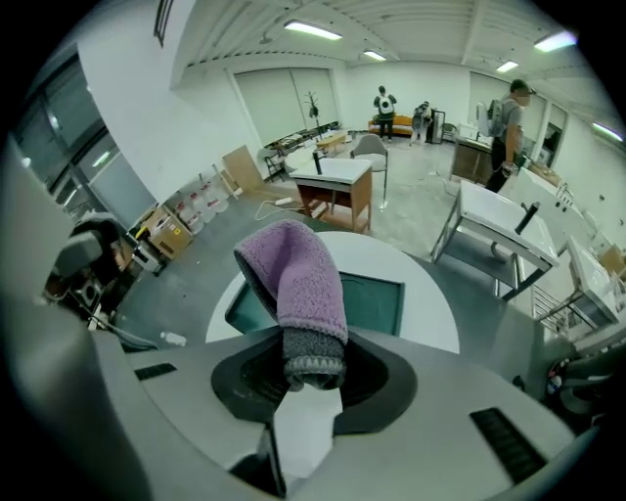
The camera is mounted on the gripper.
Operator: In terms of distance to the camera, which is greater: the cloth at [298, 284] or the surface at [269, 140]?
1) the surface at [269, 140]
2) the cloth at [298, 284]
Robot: 1
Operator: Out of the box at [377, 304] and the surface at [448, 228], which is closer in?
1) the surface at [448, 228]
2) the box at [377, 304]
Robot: 2
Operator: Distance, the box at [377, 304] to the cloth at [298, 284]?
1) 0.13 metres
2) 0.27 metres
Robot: 1
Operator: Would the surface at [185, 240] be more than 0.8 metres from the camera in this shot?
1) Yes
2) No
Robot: 1
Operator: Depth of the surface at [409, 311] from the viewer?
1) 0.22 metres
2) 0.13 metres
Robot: 1
